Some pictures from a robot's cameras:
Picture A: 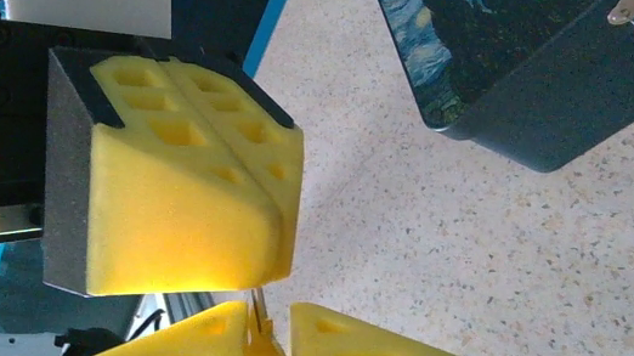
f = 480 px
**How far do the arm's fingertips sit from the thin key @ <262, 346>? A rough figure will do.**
~8mm

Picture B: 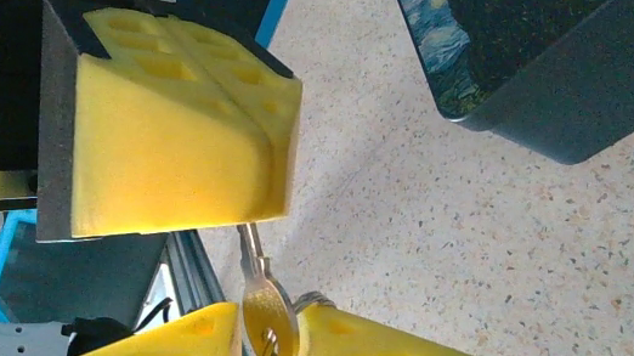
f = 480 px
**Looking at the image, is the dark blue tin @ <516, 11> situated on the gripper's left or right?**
right

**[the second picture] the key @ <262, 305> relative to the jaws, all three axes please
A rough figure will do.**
left: 1mm, then up: 8mm, then back: 2mm

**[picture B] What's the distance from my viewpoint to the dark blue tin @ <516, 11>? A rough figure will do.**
~176mm

